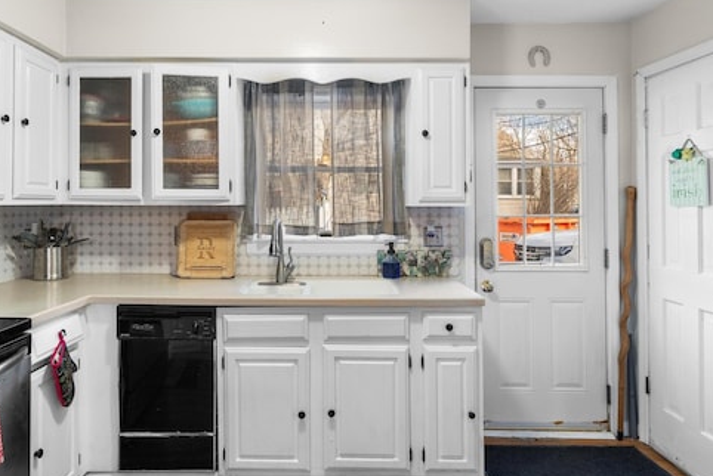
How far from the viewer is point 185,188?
2.63 m

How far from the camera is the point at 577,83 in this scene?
9.95 ft

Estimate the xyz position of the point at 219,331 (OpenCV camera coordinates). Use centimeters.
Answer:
(-64, 43, 232)

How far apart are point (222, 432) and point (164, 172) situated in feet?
4.42

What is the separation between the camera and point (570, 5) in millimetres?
2771

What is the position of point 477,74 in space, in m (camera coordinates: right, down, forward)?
(0.72, -0.99, 3.01)

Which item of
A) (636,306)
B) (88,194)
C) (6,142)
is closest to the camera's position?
(6,142)

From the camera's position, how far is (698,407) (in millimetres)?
2627

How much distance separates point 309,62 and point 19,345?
6.17 ft

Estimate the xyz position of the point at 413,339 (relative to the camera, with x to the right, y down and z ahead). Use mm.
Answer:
(259, 465, 2370)

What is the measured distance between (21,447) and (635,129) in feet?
11.1

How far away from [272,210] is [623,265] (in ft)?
6.76

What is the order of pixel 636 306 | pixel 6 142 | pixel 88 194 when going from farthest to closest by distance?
pixel 636 306 → pixel 88 194 → pixel 6 142

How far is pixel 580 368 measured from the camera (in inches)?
123

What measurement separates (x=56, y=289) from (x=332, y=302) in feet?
4.52

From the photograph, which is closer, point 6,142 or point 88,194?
point 6,142

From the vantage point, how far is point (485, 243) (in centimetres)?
305

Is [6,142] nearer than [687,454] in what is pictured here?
Yes

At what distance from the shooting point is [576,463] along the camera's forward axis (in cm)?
280

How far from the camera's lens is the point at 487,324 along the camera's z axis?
10.1 ft

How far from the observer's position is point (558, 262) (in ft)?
10.2

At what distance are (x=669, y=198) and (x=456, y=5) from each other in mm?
1519

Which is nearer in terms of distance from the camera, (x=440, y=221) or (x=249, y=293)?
(x=249, y=293)
